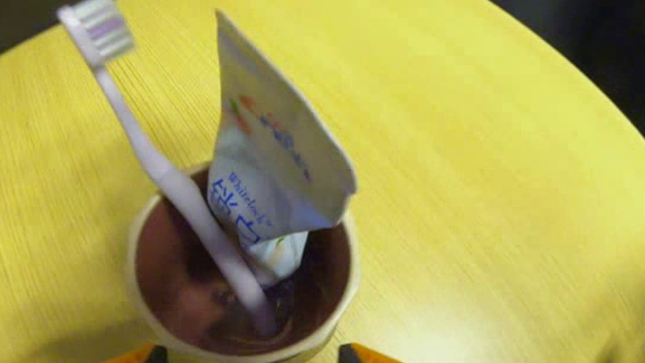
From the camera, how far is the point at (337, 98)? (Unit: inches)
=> Roughly 10.0 inches
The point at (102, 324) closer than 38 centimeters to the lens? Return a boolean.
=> True
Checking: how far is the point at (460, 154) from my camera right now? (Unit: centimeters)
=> Roughly 24.8 centimeters
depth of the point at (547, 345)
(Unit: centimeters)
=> Roughly 19.1 centimeters
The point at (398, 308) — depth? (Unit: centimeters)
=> Roughly 19.2 centimeters
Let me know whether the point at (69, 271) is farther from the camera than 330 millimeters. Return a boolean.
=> False
